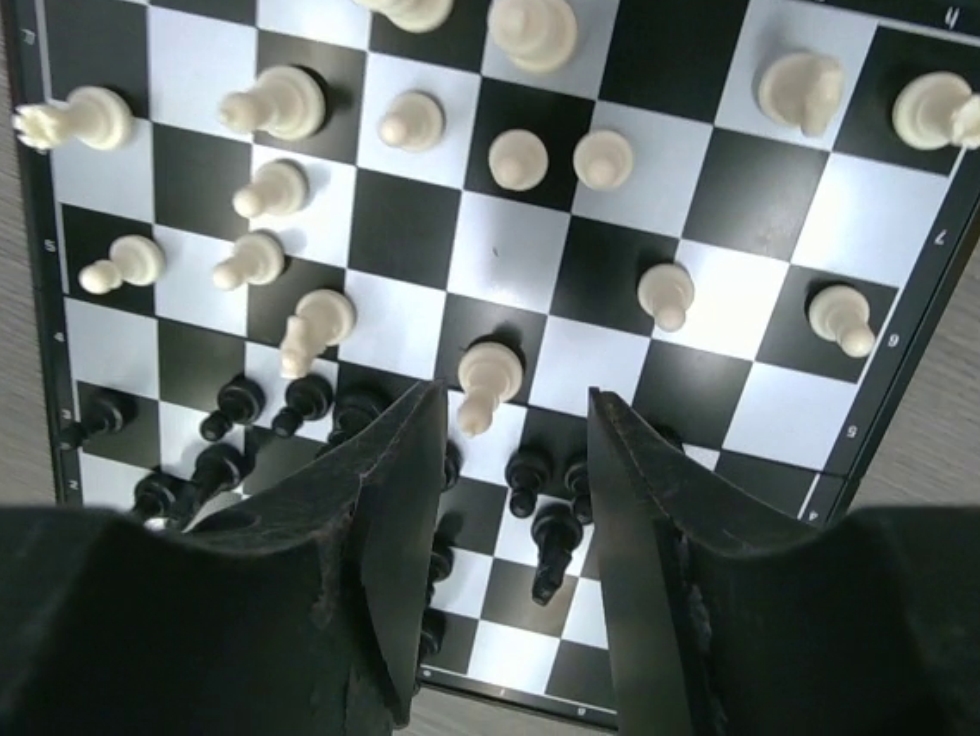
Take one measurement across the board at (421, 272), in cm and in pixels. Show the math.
Physical size ≈ 27.5 cm
Endpoints: (25, 189), (910, 376)
Size in the image = √((910 - 25)² + (376 - 189)²) = 905 px
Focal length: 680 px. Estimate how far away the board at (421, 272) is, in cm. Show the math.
Distance from the camera = focal length × physical size / size in the image = 680 × 27.5 / 905 = 20.7 cm
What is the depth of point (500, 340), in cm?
20.7
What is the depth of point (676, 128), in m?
0.177
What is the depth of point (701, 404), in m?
0.207
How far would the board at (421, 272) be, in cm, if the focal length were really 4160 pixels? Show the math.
Distance from the camera = focal length × physical size / size in the image = 4160 × 27.5 / 905 = 126.4 cm
